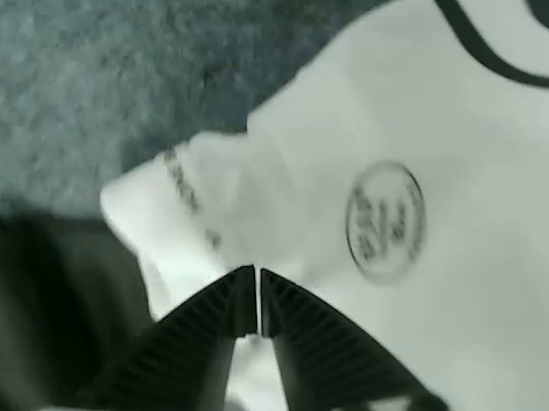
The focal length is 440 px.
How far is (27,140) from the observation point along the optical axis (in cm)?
14.2

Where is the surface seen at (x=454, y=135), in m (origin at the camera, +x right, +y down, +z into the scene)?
(0.054, -0.021, 0.133)

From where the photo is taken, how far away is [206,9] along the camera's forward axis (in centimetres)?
12.9

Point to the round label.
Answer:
[386, 221]

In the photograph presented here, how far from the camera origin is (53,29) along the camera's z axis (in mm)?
133

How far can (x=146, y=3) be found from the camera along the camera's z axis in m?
0.130

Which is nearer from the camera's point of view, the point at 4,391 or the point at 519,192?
the point at 4,391

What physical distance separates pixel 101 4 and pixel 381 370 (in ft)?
0.406

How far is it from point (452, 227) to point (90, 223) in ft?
0.377

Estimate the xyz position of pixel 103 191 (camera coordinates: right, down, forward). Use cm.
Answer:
(-5.5, -0.4, 14.3)

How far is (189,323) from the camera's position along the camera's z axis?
10.6cm

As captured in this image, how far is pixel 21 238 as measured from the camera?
140mm

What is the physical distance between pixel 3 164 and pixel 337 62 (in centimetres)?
11.1

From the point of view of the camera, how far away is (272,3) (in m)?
0.127

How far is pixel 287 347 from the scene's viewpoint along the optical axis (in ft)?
0.326

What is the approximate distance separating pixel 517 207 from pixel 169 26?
119 mm
